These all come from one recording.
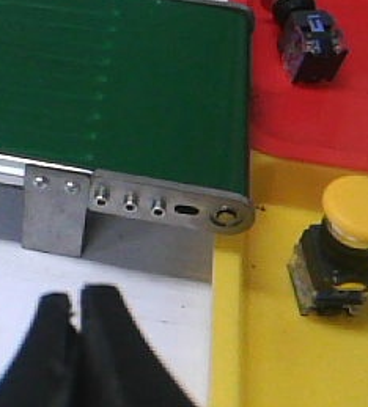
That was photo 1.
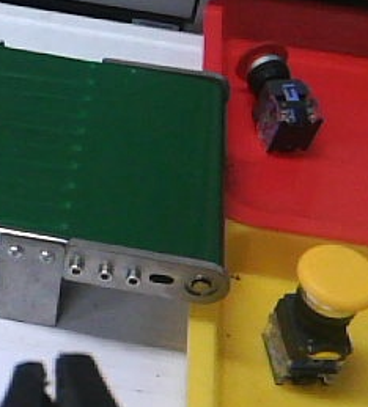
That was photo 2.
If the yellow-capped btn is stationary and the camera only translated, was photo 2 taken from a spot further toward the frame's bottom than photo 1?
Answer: no
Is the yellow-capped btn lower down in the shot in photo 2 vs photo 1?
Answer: yes
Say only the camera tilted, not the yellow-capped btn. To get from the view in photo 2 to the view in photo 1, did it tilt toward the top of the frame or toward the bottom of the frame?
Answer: toward the bottom of the frame
